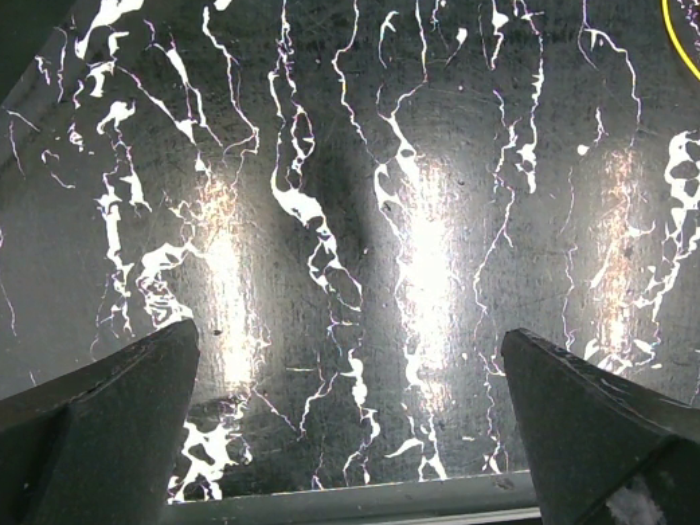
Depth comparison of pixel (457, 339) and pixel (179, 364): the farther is pixel (457, 339).
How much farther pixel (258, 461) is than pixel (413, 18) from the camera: 4.4 centimetres.
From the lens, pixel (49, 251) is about 28.3 centimetres away.
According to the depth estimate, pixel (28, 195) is 27.7 centimetres from the camera.
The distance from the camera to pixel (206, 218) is 28.3 centimetres.
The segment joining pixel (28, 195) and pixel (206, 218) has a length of 9.2 centimetres.
